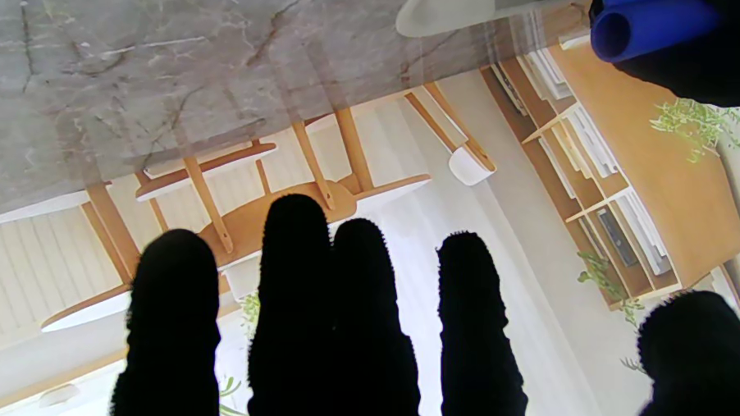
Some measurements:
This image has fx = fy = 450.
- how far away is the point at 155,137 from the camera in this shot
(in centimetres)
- 41.1 centimeters
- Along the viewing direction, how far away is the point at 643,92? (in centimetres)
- 60.5 centimeters
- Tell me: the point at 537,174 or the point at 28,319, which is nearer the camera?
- The point at 28,319
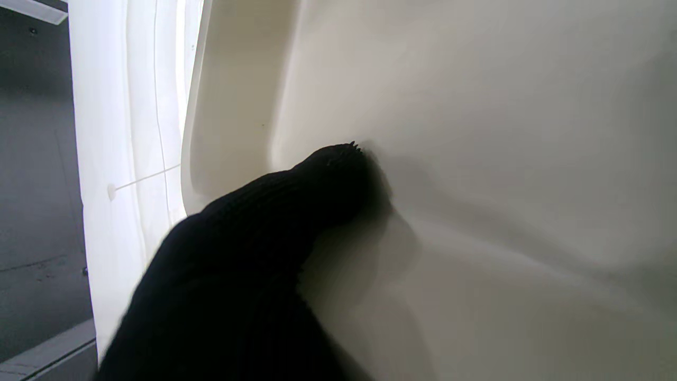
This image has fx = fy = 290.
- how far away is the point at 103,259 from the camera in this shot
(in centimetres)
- 61.7 centimeters
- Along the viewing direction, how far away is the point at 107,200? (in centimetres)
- 61.3 centimeters
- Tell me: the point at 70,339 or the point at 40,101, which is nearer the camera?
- The point at 70,339
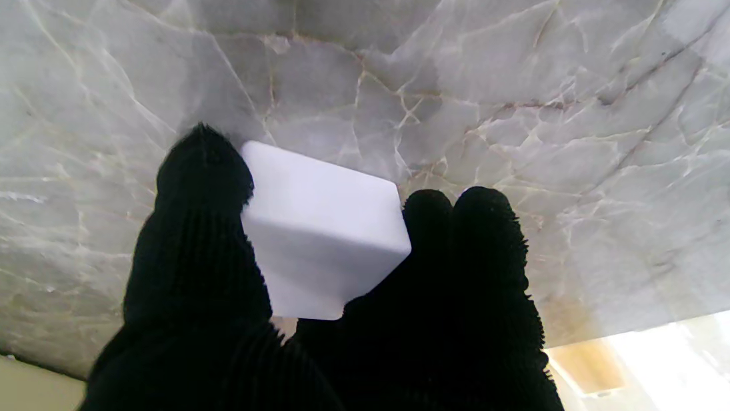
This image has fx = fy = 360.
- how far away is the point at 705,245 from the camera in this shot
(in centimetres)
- 22.6 centimeters
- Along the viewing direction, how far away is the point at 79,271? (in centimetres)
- 14.7 centimeters
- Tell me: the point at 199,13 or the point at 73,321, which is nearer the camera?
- The point at 199,13
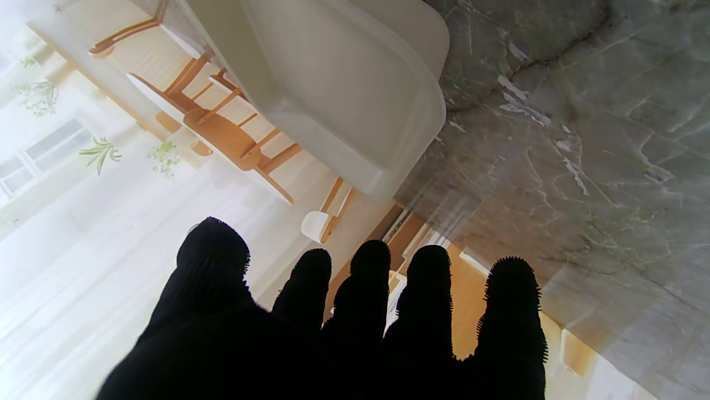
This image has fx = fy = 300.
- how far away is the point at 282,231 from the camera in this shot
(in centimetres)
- 47.2 centimeters
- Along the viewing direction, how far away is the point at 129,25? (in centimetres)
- 59.5 centimeters
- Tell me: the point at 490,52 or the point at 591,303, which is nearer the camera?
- The point at 490,52
